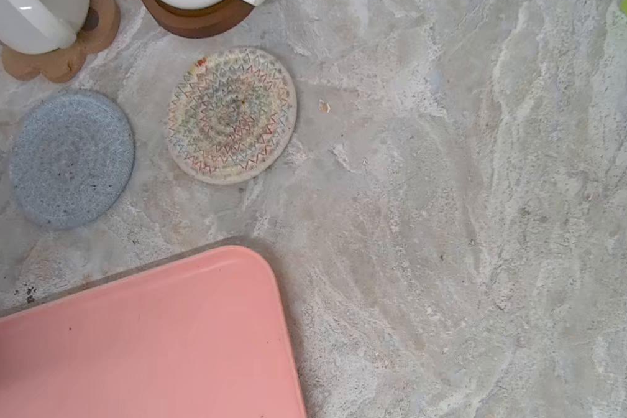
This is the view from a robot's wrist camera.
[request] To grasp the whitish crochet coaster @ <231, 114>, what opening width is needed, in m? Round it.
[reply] The real-world width of the whitish crochet coaster @ <231, 114> is close to 0.10 m.
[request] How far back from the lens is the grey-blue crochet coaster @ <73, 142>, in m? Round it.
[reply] In this image, the depth of the grey-blue crochet coaster @ <73, 142> is roughly 0.33 m.
